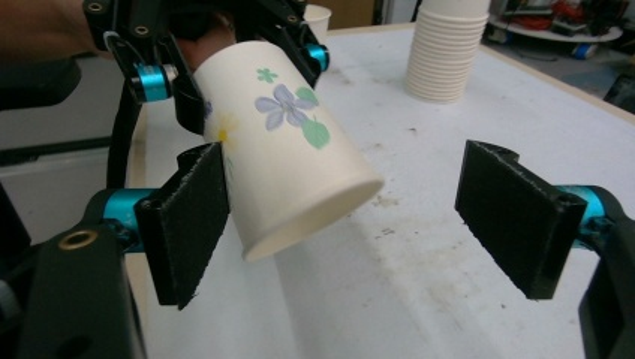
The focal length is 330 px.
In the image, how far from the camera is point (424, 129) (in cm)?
34.1

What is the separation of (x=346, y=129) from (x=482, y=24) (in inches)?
7.22

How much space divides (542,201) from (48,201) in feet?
5.143

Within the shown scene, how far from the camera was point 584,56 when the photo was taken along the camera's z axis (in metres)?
2.259

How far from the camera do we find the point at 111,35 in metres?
0.141

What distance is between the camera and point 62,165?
4.510ft

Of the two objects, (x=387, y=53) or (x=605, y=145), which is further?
(x=387, y=53)

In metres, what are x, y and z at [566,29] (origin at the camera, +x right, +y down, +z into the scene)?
(1.763, -1.061, 2.284)

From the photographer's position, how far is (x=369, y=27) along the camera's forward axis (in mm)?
598

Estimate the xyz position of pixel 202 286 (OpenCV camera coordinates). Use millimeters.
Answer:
(-71, 67, 201)

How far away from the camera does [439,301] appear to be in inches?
7.70

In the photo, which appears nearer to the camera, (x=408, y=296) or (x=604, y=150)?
(x=408, y=296)

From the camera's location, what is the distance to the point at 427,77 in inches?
14.69

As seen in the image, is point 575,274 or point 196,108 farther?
point 575,274

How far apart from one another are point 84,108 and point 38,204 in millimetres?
706

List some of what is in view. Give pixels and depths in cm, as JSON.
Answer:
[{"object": "cup", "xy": [285, 150], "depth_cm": 12.2}]

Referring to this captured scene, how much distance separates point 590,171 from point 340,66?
31.2 cm

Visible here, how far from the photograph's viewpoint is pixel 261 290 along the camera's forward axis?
19.9 centimetres
